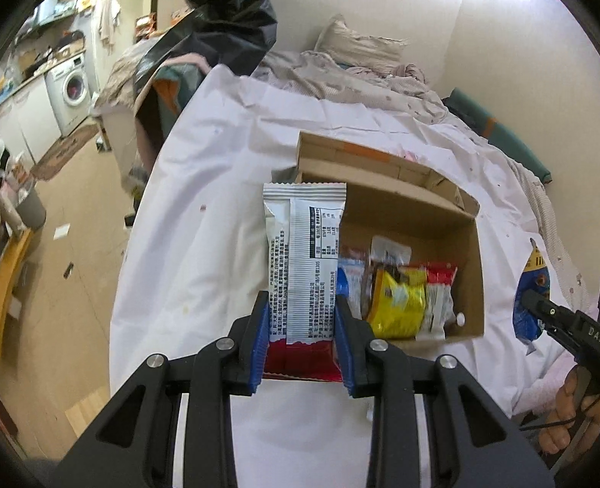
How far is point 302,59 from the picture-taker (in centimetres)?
98.0

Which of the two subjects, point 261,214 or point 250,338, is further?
point 261,214

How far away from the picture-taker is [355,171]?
33.0 centimetres

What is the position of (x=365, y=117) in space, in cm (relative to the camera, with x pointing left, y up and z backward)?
(-23.0, 44.0, -71.8)

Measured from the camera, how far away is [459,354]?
29.0 cm

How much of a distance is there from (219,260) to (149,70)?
1.539 ft

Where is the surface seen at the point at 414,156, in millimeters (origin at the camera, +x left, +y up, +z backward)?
(-311, 238, -556)

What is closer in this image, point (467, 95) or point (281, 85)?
point (281, 85)

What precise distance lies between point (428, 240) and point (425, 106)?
885 millimetres

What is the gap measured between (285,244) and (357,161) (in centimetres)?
36.0

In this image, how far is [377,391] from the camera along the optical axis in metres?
0.061

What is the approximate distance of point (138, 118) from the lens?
1.186ft

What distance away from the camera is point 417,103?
84.7 cm

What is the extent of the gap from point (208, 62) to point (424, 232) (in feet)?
2.040

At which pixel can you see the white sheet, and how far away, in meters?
(207, 233), 0.341 meters

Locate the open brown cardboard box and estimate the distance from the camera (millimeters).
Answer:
(405, 202), 282 millimeters

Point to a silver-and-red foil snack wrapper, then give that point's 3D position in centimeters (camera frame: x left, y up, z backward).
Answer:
(304, 263), at (-0.2, -0.9, -10.9)

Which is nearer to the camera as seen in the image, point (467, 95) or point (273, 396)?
point (273, 396)

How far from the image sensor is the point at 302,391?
0.242 metres

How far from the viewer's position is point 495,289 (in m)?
0.359
